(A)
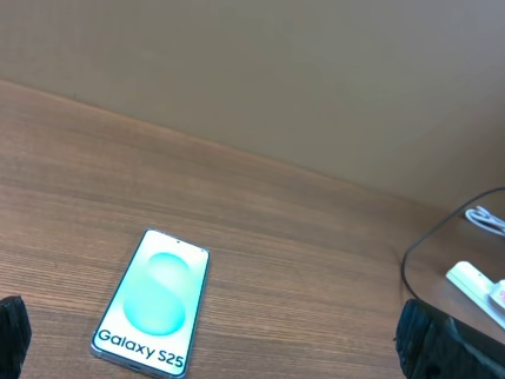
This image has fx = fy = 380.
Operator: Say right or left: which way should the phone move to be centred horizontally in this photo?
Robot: Right.
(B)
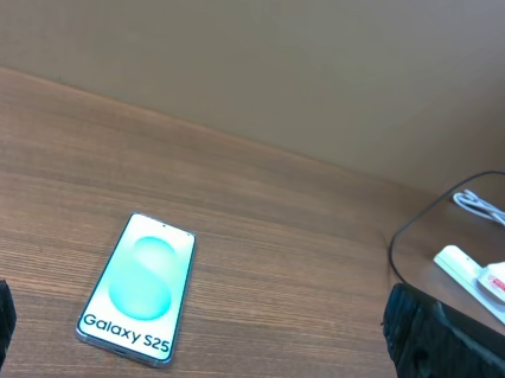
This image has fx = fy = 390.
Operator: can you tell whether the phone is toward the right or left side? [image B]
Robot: Left.
